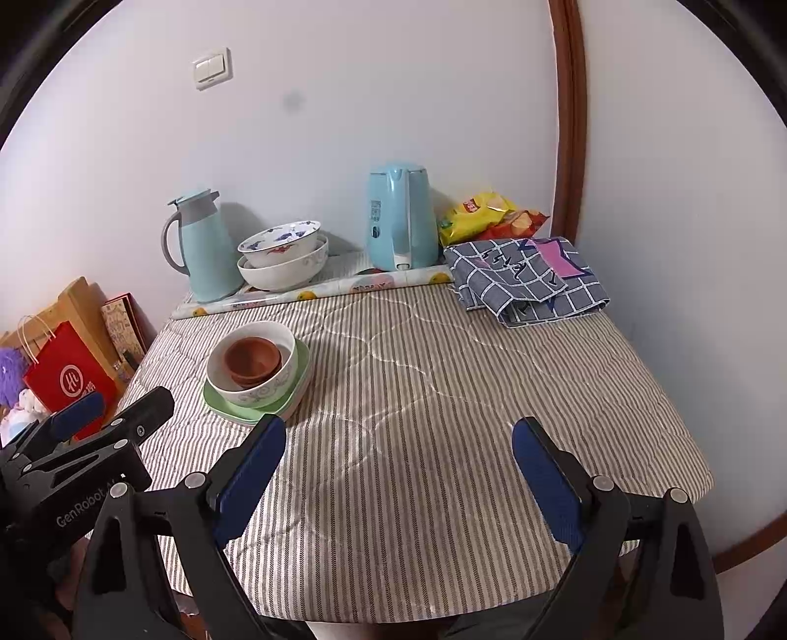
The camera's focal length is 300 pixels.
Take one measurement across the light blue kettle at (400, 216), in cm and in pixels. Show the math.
True size ≈ 12.2 cm
Edges: (369, 219), (433, 213)
Size in the image = √((433 − 369)² + (219 − 213)²) = 64 px
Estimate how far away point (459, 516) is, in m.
0.250
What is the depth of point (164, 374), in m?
0.418
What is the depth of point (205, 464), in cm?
29.4
